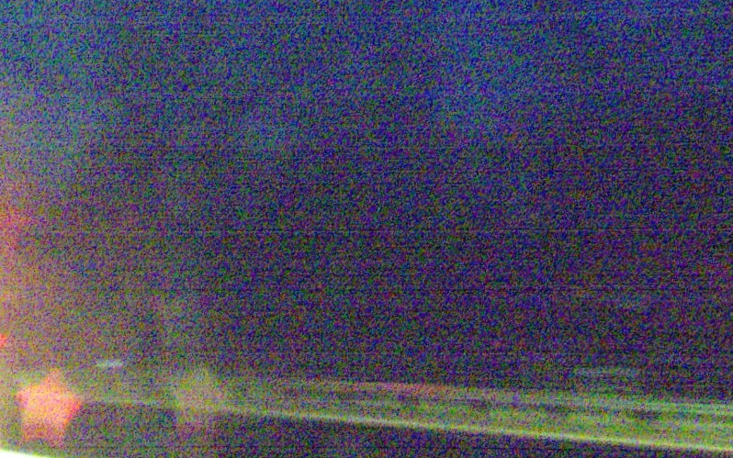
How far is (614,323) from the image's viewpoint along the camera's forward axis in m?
40.9

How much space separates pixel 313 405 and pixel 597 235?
3891 centimetres

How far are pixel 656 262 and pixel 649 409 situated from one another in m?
21.6

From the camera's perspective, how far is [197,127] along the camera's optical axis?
249cm

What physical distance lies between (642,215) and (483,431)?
126 ft

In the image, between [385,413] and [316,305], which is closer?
[385,413]

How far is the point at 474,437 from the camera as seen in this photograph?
202 inches

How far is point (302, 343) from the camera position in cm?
3636

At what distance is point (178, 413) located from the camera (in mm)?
6347

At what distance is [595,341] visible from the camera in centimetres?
4165

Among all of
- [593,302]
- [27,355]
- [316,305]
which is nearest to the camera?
[316,305]

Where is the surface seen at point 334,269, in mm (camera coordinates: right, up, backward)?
(-1330, -1558, -36016)

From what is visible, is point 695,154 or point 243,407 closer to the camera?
point 243,407

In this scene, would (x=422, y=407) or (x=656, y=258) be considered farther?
(x=656, y=258)

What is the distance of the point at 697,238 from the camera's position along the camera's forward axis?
89.8 feet

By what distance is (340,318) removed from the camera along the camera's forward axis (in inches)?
1420

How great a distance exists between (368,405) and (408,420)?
26 centimetres

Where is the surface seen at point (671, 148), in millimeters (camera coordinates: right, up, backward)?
(8112, 2043, -26602)

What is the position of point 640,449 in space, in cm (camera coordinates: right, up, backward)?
(132, -106, -465)

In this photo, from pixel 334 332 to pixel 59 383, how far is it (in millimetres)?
12436

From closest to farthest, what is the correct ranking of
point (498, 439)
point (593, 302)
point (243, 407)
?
point (498, 439) < point (243, 407) < point (593, 302)

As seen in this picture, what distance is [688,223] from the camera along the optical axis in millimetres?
28355

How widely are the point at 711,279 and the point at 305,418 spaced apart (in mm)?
24903
